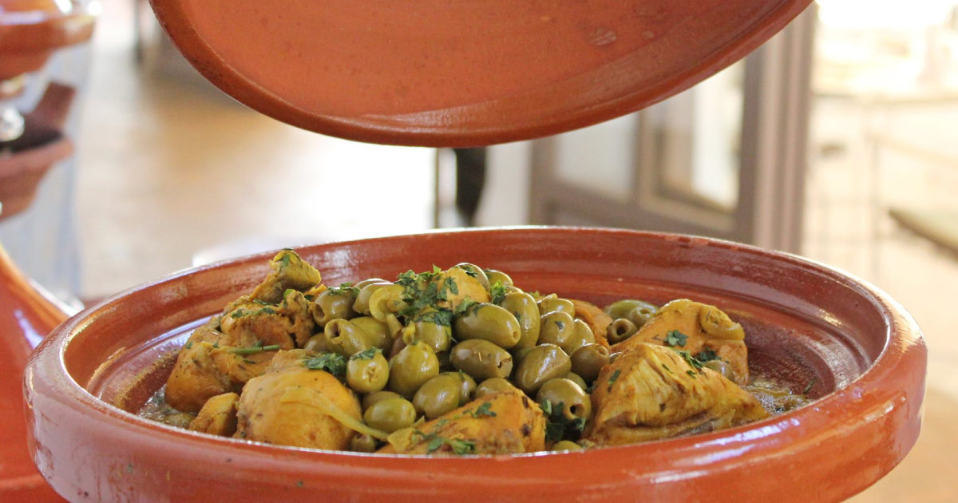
What would the clay pot rim at (678,447) measure tip to tip? [cm] 30.2cm
Of the clay pot rim at (678,447) and the green olive at (488,325), which sits deeper in the scene? the green olive
What is the distance between the camera and the chicken piece at (664,398)? [cm] 61.5cm
How long does the green olive at (488,325) measure from end to end? [cm] 2.7cm
